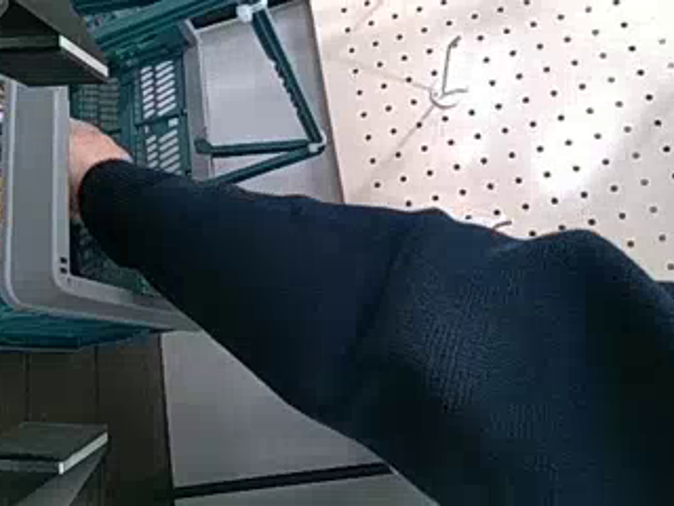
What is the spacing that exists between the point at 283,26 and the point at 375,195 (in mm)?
284

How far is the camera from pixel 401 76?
525mm

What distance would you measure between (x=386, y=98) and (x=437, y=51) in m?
0.078

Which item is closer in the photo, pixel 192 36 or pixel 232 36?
pixel 192 36

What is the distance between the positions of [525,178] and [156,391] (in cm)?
47.5

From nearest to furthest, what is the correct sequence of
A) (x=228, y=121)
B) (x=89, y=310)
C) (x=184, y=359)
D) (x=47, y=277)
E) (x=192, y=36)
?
(x=47, y=277) < (x=89, y=310) < (x=192, y=36) < (x=184, y=359) < (x=228, y=121)

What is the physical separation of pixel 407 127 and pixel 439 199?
91mm

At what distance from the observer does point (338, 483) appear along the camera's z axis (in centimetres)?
46.7

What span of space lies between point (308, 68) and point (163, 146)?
9.34 inches

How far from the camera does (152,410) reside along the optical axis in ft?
1.691

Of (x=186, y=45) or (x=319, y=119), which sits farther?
(x=319, y=119)

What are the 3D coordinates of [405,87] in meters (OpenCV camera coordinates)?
(0.078, -0.189, 0.521)

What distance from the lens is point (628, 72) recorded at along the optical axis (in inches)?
18.76

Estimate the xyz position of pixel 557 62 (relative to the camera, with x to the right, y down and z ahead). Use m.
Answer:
(0.237, -0.207, 0.493)

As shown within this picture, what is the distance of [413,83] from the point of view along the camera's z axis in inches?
20.47

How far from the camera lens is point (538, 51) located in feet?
1.637

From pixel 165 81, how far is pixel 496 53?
1.173 ft

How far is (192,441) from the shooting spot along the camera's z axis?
52.3cm

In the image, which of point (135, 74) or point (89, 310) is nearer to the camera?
point (89, 310)

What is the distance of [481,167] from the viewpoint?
48.6 cm

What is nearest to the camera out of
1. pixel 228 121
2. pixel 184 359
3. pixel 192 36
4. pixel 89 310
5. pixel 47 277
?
pixel 47 277

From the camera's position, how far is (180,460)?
1.705 ft

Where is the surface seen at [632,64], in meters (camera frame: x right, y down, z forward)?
(0.309, -0.198, 0.477)
